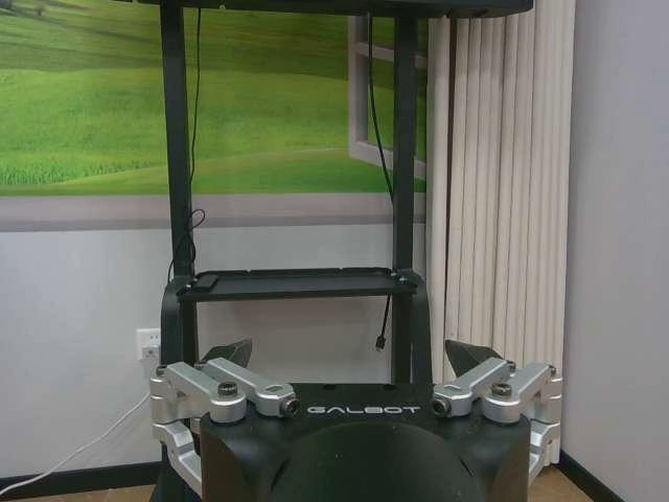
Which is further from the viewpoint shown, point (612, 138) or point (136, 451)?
point (136, 451)

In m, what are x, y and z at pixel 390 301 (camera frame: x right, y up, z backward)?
(0.159, -0.123, -1.068)

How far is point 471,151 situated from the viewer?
961 millimetres

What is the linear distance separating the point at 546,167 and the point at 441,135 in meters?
0.274

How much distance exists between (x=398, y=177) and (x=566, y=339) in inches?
25.16

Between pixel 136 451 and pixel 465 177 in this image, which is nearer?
pixel 465 177

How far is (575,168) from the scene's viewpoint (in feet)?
3.369

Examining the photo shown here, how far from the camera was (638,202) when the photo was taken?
2.860 ft

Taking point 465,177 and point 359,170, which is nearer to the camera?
point 465,177

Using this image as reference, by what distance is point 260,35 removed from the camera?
982mm

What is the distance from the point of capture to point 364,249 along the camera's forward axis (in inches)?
43.29

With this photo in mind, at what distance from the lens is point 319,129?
1.035 m

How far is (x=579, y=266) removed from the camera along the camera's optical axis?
102.9 cm

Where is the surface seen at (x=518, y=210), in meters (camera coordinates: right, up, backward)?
(0.463, 0.107, -0.994)

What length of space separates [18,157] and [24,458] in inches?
29.49

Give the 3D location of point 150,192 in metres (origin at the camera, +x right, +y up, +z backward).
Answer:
(-0.437, 0.150, -0.991)

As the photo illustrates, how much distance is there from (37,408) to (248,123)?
887mm

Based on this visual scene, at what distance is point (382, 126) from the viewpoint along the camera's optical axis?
1.060 m

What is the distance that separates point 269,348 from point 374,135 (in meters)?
0.628

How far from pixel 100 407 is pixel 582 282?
4.159ft

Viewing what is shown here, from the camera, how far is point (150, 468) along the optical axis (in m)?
1.076
